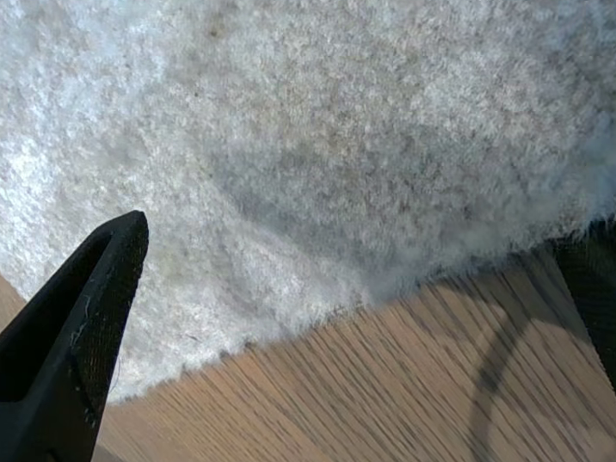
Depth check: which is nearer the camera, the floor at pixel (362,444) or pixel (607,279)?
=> pixel (607,279)
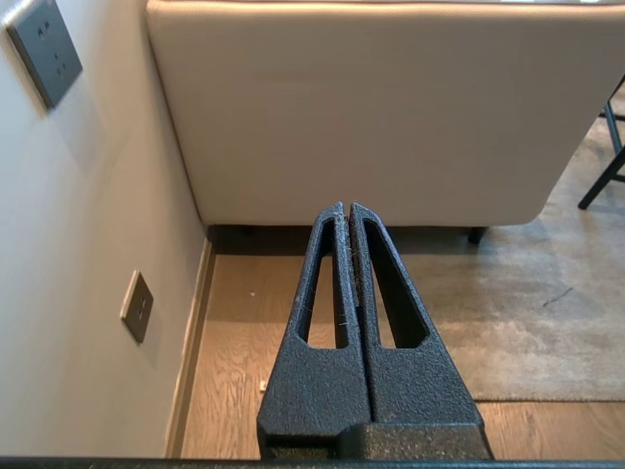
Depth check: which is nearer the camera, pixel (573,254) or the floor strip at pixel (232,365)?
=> the floor strip at pixel (232,365)
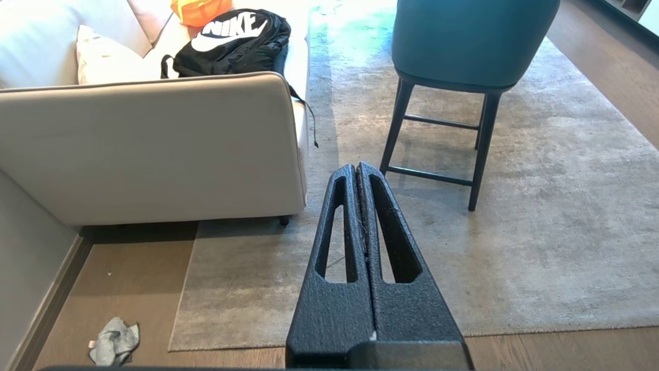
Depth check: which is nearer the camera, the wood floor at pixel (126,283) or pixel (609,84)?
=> the wood floor at pixel (126,283)
